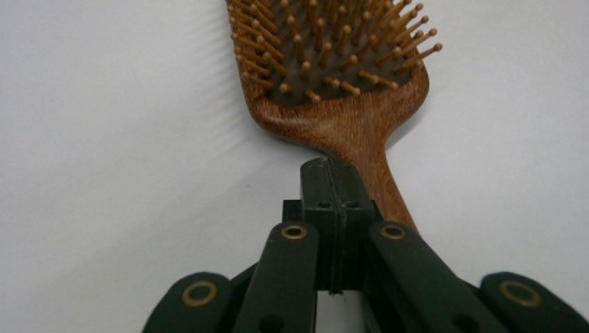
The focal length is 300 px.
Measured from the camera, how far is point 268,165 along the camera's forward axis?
0.13 m

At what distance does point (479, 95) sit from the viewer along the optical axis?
146 millimetres

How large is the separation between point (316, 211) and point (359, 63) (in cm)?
6.3

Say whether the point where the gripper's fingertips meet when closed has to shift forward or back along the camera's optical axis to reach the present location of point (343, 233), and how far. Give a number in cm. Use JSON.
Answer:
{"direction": "back", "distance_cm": 3.8}

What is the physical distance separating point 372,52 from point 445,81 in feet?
0.19

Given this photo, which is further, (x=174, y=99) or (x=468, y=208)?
(x=174, y=99)

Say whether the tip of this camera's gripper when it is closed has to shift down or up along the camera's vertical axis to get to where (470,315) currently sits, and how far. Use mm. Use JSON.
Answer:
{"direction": "down", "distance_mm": 16}

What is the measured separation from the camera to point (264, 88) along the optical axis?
0.11 m

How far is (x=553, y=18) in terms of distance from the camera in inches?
6.56

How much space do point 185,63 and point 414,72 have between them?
0.11 m

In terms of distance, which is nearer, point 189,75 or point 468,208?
point 468,208

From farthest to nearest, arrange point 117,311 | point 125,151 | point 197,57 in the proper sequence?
point 197,57
point 125,151
point 117,311

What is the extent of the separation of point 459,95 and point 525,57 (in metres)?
0.05

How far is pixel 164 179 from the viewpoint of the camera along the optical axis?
0.13m

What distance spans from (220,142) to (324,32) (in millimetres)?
64

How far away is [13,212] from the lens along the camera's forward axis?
12.3 cm

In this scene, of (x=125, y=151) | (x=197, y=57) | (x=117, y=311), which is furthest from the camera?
(x=197, y=57)

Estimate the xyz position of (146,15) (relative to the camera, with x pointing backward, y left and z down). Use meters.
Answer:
(-0.169, 0.084, -0.085)

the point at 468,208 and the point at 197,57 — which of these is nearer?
the point at 468,208

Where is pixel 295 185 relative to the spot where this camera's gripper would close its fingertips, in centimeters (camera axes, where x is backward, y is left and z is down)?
(-1.4, 0.9, 0.0)

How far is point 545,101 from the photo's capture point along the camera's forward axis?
0.14 meters

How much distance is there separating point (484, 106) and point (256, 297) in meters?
0.14

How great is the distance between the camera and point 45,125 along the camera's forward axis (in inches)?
5.52

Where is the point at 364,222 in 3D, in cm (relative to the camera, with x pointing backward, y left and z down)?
(-7.5, -1.7, 1.4)

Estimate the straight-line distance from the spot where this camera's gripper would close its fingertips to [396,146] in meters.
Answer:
0.04

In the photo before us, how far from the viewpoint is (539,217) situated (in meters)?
0.12

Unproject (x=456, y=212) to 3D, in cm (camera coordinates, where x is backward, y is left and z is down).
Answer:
(-12.2, -6.6, 1.9)
